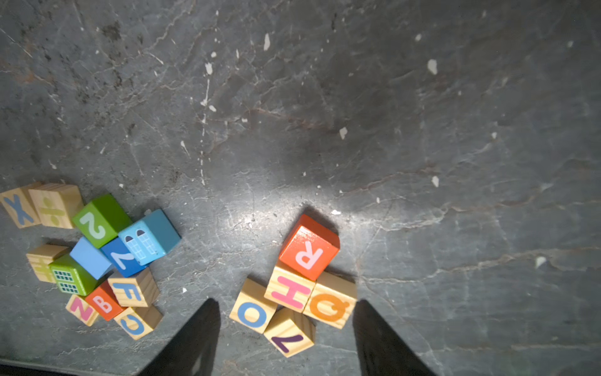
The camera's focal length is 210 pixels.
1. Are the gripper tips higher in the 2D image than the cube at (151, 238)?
No.
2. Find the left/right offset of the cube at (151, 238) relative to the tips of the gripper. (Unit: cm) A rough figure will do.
About 10 centimeters left, I think.
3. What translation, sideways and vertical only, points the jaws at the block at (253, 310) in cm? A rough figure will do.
Move the gripper 3 centimeters left and 6 centimeters down.
